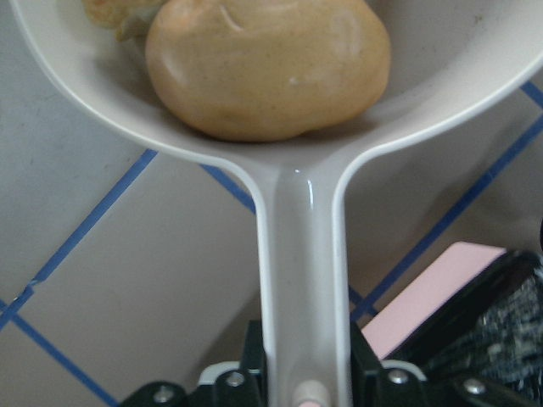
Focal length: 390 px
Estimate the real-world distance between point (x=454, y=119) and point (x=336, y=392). around 4.0 in
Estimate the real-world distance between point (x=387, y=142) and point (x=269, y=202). around 1.9 in
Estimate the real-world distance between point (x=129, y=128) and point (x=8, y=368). around 15.8 in
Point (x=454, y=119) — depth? around 5.5 in
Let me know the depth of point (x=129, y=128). around 5.9 in
